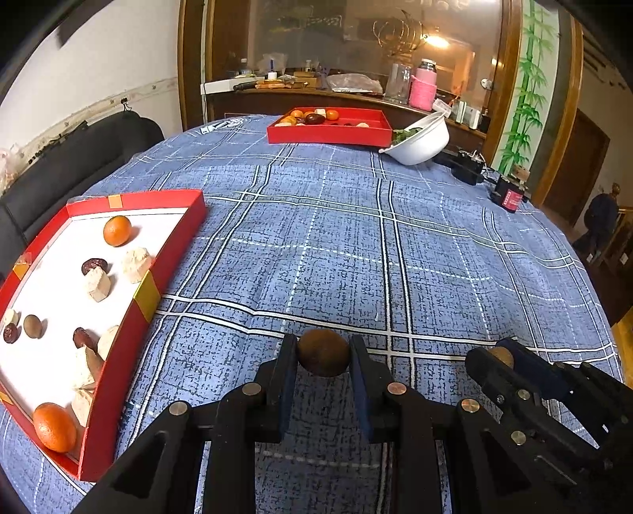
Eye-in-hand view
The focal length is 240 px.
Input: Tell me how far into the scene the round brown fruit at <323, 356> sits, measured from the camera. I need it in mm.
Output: ~106 mm
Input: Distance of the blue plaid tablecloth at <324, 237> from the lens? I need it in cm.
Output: ~21.8 cm
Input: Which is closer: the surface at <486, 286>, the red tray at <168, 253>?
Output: the red tray at <168, 253>
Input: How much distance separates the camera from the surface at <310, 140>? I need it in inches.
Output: ~15.9 in
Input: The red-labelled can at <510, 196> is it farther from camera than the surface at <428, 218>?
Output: yes
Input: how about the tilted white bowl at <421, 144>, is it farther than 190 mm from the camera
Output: yes
